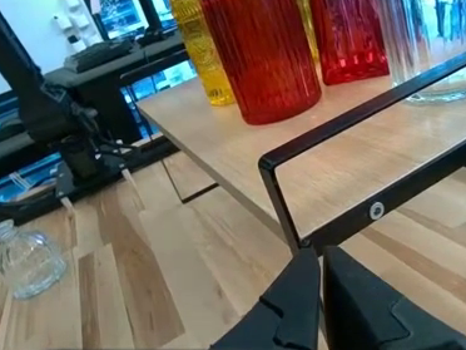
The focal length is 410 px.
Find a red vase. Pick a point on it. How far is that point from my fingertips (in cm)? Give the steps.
Where the fingertips would meet: at (319, 265), depth ≈ 10.9 cm
Red vase: at (251, 10), depth ≈ 24.8 cm
Ahead = object depth - fingertip depth = 24.8 - 10.9 = 13.9 cm
Right of the fingertips ≈ -2.8 cm
Down from the fingertips ≈ -13.1 cm
Total distance = √(ahead² + right² + down²) = √(13.9² + (-2.8)² + (-13.1)²) = 19.3 cm
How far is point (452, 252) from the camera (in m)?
0.329
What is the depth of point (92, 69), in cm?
105.2
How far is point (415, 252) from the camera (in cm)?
34.2
